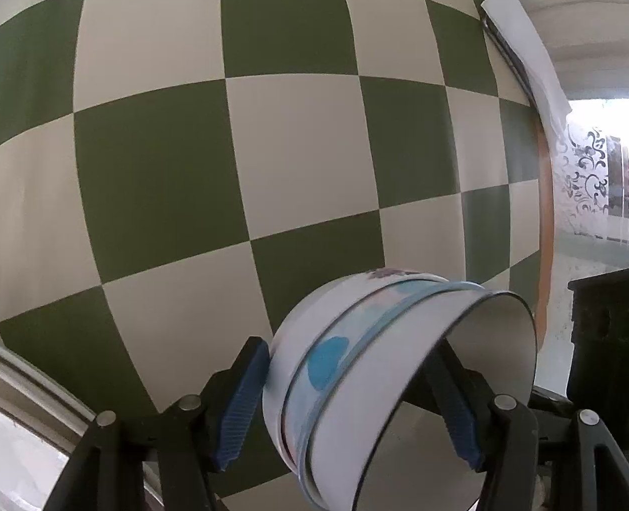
Question: depth from camera for the checkered tablecloth at (155, 132)
[cm] Number only.
Answer: 10.4

Question: What's the camera depth reading for the surface at (127, 416) in cm? Number only.
Answer: 11.3

Question: If I'm looking through this camera, how far away is the surface at (273, 396) in cm? Number only.
Answer: 10.0

Question: Checking: how far is the surface at (383, 373) from my camera right now in cm? Number only.
Answer: 7.1

Question: From the camera's point of view, is the surface at (481, 103) or the surface at (323, 261) farther away?
Answer: surface at (481, 103)

Question: Report the depth value at the surface at (285, 359). [cm] Number only.
Answer: 10.2

Question: What distance separates the checkered tablecloth at (155, 132) from the surface at (323, 261) in cm? Number only.
Answer: 9.6

